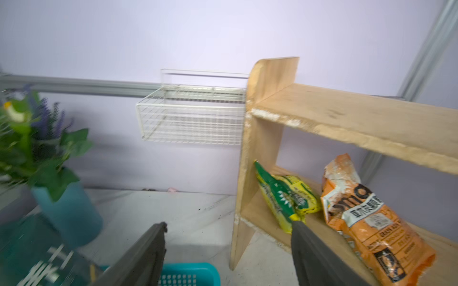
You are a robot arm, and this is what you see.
**Question:** Along the gripper's pointing direction, would the orange bag @ (366,223) lie beyond a 24 centimeters advance? Reply YES or NO.
**Answer:** NO.

**Question:** Is the yellow-green fertilizer bag @ (288,200) inside 10 centimeters of the manipulator's finger tips? Reply YES or NO.
**Answer:** NO.

**Question:** Which way is the orange bag @ (366,223), left or right of the gripper jaws?
**Answer:** Right.

